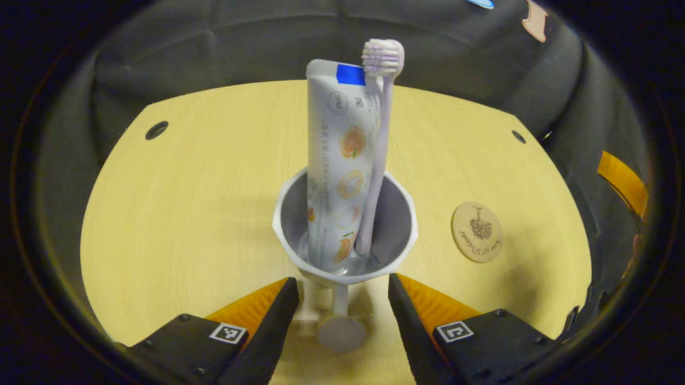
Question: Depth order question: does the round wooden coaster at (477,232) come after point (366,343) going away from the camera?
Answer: Yes

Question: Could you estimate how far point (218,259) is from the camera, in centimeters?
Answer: 19.2

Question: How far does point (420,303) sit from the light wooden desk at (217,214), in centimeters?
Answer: 24.2

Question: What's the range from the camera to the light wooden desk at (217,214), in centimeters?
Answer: 22.3

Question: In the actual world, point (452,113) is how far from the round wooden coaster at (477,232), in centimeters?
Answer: 35.8

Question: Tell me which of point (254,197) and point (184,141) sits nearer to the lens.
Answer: point (254,197)

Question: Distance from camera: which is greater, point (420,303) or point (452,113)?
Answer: point (452,113)

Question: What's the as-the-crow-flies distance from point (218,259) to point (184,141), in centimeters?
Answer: 26.8

